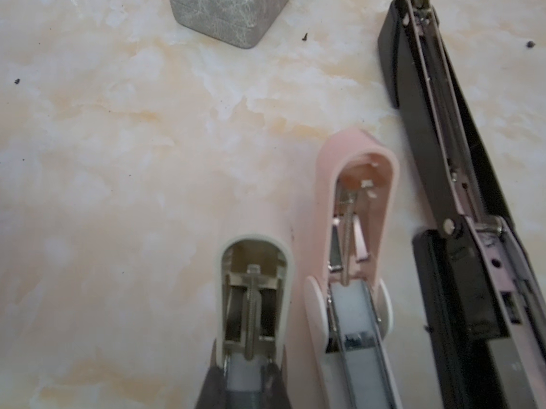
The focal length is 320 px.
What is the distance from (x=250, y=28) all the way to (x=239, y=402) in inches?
7.46

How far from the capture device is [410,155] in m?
0.187

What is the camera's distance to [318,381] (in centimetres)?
13.4

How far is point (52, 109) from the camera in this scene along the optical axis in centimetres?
18.2

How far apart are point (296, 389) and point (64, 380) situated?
0.095 meters

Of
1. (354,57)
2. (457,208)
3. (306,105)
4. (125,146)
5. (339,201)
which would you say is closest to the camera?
(339,201)

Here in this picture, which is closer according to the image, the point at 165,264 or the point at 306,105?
the point at 165,264

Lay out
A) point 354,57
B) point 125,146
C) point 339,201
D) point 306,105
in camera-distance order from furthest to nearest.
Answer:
point 354,57
point 306,105
point 125,146
point 339,201

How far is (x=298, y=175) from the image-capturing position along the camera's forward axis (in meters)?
0.176

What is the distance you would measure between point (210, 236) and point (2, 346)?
0.099 metres

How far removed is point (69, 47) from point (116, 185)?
114 millimetres

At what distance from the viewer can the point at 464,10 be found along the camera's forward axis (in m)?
0.246

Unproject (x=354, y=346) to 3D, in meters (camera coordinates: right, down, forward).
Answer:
(0.030, 0.050, 0.126)

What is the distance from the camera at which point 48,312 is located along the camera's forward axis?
0.135 metres

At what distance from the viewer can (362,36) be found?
0.227m

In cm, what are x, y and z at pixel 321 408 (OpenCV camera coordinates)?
(1.8, 7.5, 13.1)

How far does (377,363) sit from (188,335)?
0.076m

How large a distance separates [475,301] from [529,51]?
188 millimetres

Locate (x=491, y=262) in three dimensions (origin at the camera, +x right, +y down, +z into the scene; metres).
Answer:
(0.083, 0.021, 0.134)

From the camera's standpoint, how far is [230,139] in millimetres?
183

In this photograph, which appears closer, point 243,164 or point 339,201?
point 339,201

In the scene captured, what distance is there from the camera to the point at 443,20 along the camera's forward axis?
0.240 meters

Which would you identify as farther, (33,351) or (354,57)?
(354,57)
